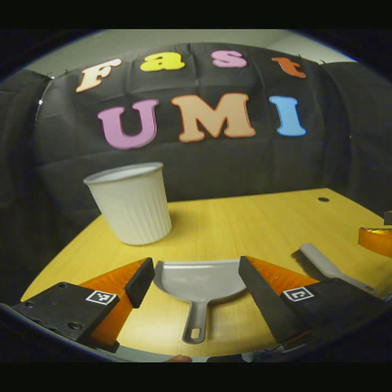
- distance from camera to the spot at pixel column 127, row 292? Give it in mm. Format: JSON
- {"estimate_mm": 89}
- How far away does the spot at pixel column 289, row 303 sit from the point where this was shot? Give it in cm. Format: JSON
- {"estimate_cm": 6.5}
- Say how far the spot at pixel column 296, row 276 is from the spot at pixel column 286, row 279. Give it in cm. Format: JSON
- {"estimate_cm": 0.9}
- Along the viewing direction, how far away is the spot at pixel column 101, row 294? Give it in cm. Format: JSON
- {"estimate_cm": 7.1}
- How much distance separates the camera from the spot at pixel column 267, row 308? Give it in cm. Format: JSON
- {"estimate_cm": 8.0}
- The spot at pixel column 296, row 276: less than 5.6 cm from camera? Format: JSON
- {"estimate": false}
